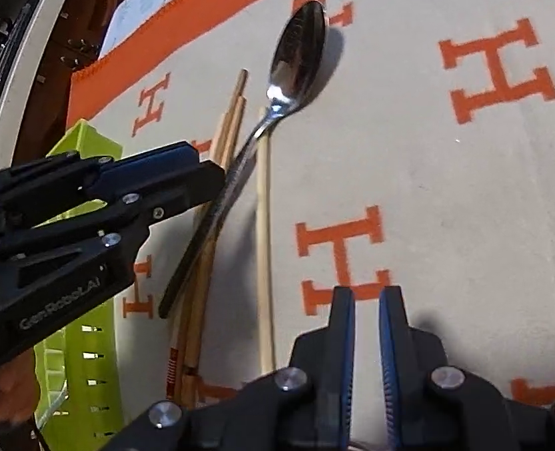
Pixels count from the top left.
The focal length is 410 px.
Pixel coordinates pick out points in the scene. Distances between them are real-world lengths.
From the point at 464,348 to the point at 355,6 it is 7.4 in.
The segment joining the point at 174,259 and the point at 313,335 has a length of 7.1 in.
From the point at 28,268 to the point at 476,396 it is 5.4 in.
Of the point at 313,335 and the point at 194,318, the lower depth value goes to the point at 313,335.
Out of the point at 476,396 and the point at 174,259, closest to the camera is the point at 476,396.
The distance from the camera to the point at 464,348 comes out to 5.5 in.
Looking through the camera, the point at 355,6 is about 8.1 in away.
The z-distance from the camera to the point at 28,268 is 4.8 in.
